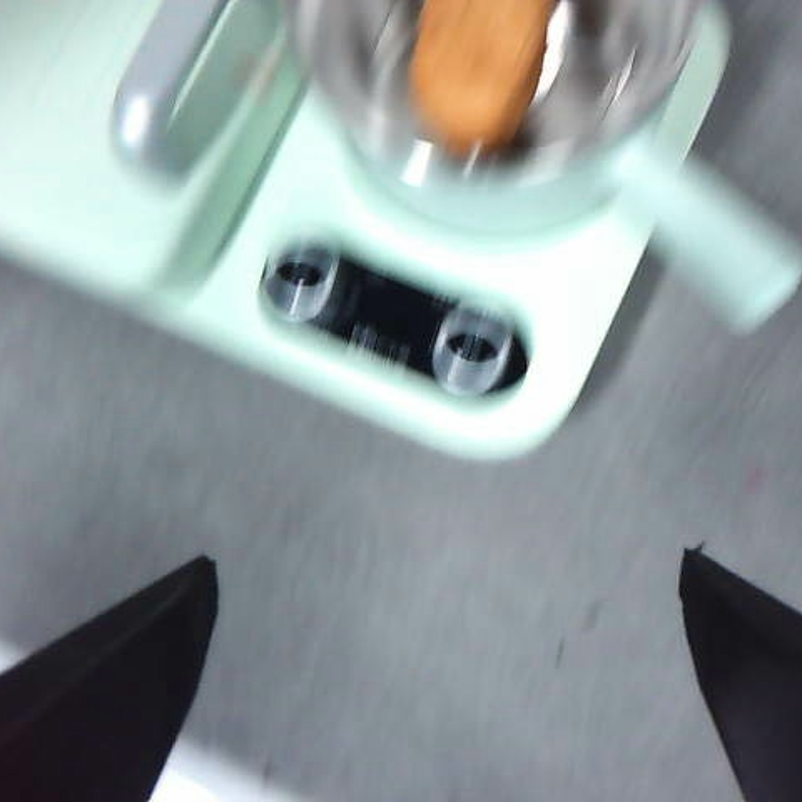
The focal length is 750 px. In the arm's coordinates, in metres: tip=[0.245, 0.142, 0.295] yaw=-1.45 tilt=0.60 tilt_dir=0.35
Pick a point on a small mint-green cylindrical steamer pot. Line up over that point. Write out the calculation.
Small mint-green cylindrical steamer pot: at (585, 151)
Spot straight below the gripper: (525, 568)
Gap right in the image ≈ 0.029 m
Gap up in the image ≈ 0.148 m
Image right, in the arm's axes = (cos(yaw), sin(yaw)) = (cos(-1.45), sin(-1.45)) = (0.121, -0.993)
Image up, in the arm's axes = (-sin(yaw), cos(yaw)) = (0.993, 0.121)
Move = gap right × image right + gap up × image up = 0.029 × (0.121, -0.993) + 0.148 × (0.993, 0.121) = (0.150, -0.011) m
Goal = tip + move = (0.245, 0.142) + (0.150, -0.011) = (0.395, 0.131) m
Distance to move = √(0.150² + (-0.011)²) = 0.150 m
Lined up before the move (within 0.02 m)? 0.150 ≥ 0.02, so no
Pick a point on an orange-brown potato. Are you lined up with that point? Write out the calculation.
Orange-brown potato: at (480, 49)
Spot straight below the gripper: (525, 568)
Gap right in the image ≈ -0.010 m
Gap up in the image ≈ 0.192 m
Image right, in the arm's axes = (cos(yaw), sin(yaw)) = (cos(-1.45), sin(-1.45)) = (0.121, -0.993)
Image up, in the arm's axes = (-sin(yaw), cos(yaw)) = (0.993, 0.121)
Move = gap right × image right + gap up × image up = -0.010 × (0.121, -0.993) + 0.192 × (0.993, 0.121) = (0.189, 0.033) m
Goal = tip + move = (0.245, 0.142) + (0.189, 0.033) = (0.434, 0.175) m
Distance to move = √(0.189² + 0.033²) = 0.192 m
Lined up (within 0.02 m)? 0.192 ≥ 0.02, so no
